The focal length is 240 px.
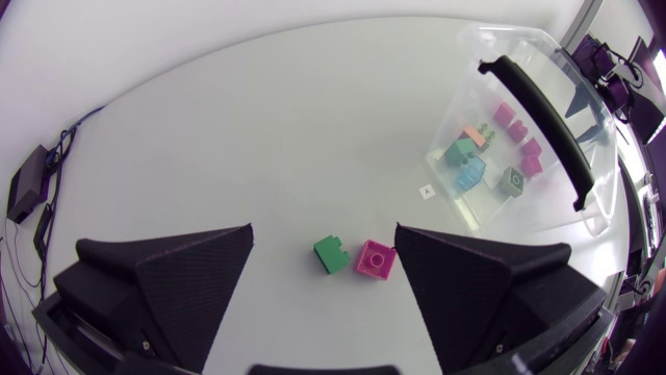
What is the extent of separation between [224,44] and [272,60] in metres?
0.127

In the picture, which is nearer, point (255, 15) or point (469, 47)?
point (469, 47)

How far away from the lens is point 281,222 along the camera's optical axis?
0.792ft

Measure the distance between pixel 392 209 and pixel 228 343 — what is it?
0.231 m

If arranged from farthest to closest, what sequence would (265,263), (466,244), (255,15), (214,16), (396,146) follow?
(255,15)
(214,16)
(396,146)
(265,263)
(466,244)

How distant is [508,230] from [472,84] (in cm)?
20.8

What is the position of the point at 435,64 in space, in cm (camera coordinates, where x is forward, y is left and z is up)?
(37.7, -21.2, 19.9)

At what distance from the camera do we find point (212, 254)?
0.230 feet

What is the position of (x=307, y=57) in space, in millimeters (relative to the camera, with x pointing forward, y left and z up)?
(358, 26, 185)

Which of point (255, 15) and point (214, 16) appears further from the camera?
point (255, 15)

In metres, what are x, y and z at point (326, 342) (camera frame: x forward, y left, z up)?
(0.187, -0.003, -0.169)

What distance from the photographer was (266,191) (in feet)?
0.839

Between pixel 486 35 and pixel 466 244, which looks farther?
pixel 486 35

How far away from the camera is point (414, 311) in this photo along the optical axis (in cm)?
20.1

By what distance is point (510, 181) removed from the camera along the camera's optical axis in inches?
6.74

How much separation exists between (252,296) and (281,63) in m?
0.332

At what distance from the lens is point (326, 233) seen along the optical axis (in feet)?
0.780

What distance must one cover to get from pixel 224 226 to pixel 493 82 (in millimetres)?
287

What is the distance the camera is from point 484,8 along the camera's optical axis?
503 mm

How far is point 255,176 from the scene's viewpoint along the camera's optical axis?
26.3cm

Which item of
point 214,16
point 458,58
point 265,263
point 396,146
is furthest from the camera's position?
point 458,58

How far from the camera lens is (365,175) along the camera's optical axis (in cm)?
26.9

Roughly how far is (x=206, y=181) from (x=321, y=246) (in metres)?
0.156
